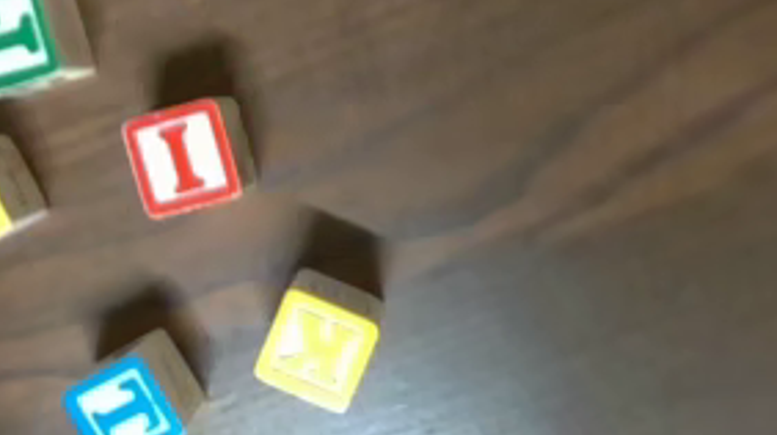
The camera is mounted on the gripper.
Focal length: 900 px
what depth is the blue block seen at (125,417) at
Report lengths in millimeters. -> 281 millimeters.
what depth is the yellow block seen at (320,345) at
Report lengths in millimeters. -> 271 millimeters.
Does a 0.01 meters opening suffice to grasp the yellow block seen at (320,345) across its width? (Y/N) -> N
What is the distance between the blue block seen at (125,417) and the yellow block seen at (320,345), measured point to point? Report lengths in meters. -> Around 0.067 meters, point to point.
